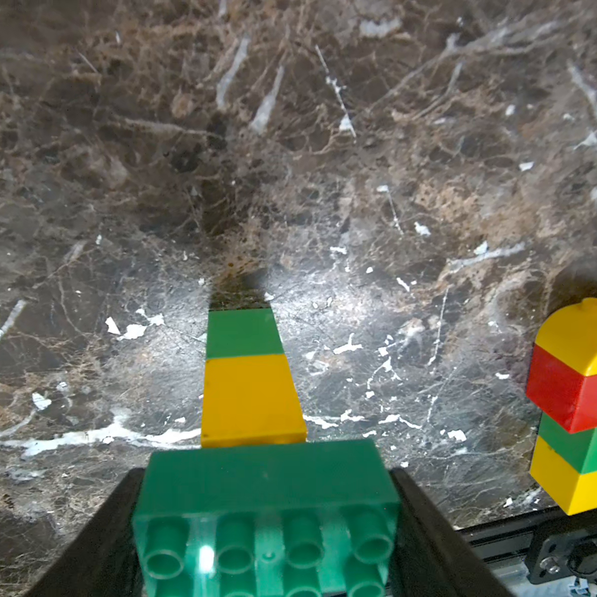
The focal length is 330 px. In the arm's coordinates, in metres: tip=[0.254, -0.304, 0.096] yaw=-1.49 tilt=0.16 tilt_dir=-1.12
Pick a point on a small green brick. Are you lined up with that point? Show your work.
Small green brick: pixel (242, 333)
Going straight down, the gripper lands at: (264, 487)
Offset right in the picture ≈ 0.000 m
Offset up in the picture ≈ 0.012 m
Picture right, in the arm's axes = (cos(yaw), sin(yaw)) = (cos(-1.49), sin(-1.49)) = (0.081, -0.997)
Picture up, in the arm's axes = (-sin(yaw), cos(yaw)) = (0.997, 0.081)
Move = offset right * picture right + offset up * picture up = 0.000 * (0.081, -0.997) + 0.012 * (0.997, 0.081) = (0.012, 0.001) m
Target = tip + move = (0.254, -0.304) + (0.012, 0.001) = (0.266, -0.303) m
Length of the move = sqrt(0.012^2 + 0.001^2) = 0.012 m
Lined up (within 0.02 m)? 0.012 < 0.02, so yes
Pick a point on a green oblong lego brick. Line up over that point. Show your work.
Green oblong lego brick: pixel (266, 511)
Going straight down, the gripper lands at: (264, 487)
Offset right in the picture ≈ -0.001 m
Offset up in the picture ≈ 0.011 m (as if seen from straight overhead; perspective puts the point's pixel below the landing spot)
Picture right, in the arm's axes = (cos(yaw), sin(yaw)) = (cos(-1.49), sin(-1.49)) = (0.081, -0.997)
Picture up, in the arm's axes = (-sin(yaw), cos(yaw)) = (0.997, 0.081)
Move = offset right * picture right + offset up * picture up = -0.001 * (0.081, -0.997) + 0.011 * (0.997, 0.081) = (0.011, 0.002) m
Target = tip + move = (0.254, -0.304) + (0.011, 0.002) = (0.265, -0.302) m
Length of the move = sqrt(0.011^2 + 0.002^2) = 0.011 m
Lined up to begin with (within 0.02 m)? 0.011 < 0.02, so yes
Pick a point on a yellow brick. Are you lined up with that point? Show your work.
Yellow brick: pixel (250, 400)
Going straight down, the gripper lands at: (264, 487)
Offset right in the picture ≈ -0.001 m
Offset up in the picture ≈ 0.009 m
Picture right, in the arm's axes = (cos(yaw), sin(yaw)) = (cos(-1.49), sin(-1.49)) = (0.081, -0.997)
Picture up, in the arm's axes = (-sin(yaw), cos(yaw)) = (0.997, 0.081)
Move = offset right * picture right + offset up * picture up = -0.001 * (0.081, -0.997) + 0.009 * (0.997, 0.081) = (0.009, 0.002) m
Target = tip + move = (0.254, -0.304) + (0.009, 0.002) = (0.263, -0.302) m
Length of the move = sqrt(0.009^2 + 0.002^2) = 0.009 m
Lined up (within 0.02 m)? 0.009 < 0.02, so yes
